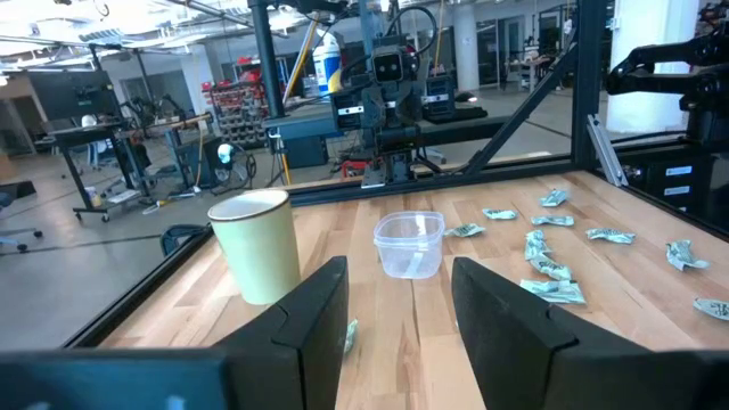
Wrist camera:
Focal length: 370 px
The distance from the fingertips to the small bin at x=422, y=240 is 0.318 m.
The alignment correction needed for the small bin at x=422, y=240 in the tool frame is 0.051 m right and 0.124 m down.
